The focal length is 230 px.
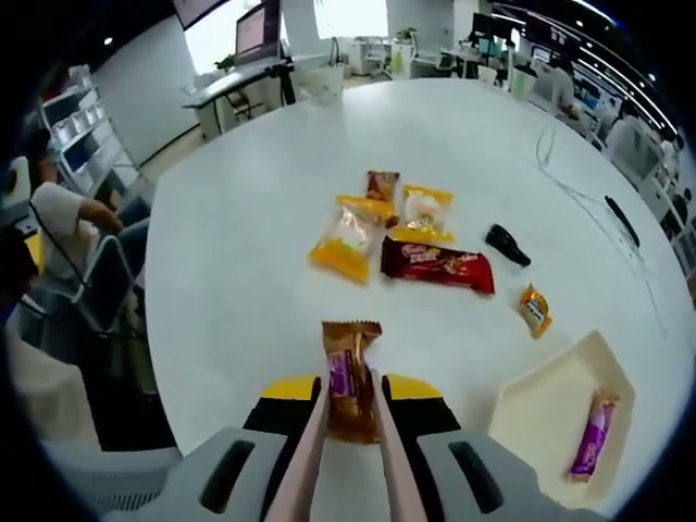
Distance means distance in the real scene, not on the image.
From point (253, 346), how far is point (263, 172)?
0.23 m

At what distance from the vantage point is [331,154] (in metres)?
0.28

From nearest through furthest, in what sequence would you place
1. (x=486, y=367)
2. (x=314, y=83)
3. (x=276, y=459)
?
(x=276, y=459) → (x=486, y=367) → (x=314, y=83)

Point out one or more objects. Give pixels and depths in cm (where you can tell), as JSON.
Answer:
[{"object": "snack packet", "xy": [349, 375], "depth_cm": 12.0}, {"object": "orange-yellow packet", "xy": [346, 240], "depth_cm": 17.8}, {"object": "red bar", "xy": [436, 264], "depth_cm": 16.7}, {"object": "cream container", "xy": [555, 408]}, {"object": "white counter", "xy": [239, 272], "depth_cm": 19.5}, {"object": "purple-wrapped bar", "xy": [591, 435]}]

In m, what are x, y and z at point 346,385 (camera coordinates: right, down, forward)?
(-0.003, 0.064, 0.116)

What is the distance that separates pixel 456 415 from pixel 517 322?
88 mm

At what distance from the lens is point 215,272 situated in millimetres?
197

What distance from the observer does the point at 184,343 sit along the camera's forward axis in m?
0.16

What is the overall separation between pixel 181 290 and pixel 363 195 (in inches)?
8.55

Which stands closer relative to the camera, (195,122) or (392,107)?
(392,107)

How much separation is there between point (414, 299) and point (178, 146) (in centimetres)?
421.0

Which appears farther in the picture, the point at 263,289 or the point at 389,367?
the point at 263,289

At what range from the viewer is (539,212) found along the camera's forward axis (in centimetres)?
20.4

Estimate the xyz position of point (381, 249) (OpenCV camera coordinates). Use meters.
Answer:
(0.023, -0.017, 0.185)

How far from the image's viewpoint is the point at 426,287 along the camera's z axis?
0.17 metres

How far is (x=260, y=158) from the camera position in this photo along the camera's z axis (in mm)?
298

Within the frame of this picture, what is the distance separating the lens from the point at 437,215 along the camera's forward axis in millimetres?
190

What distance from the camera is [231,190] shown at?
0.26 metres
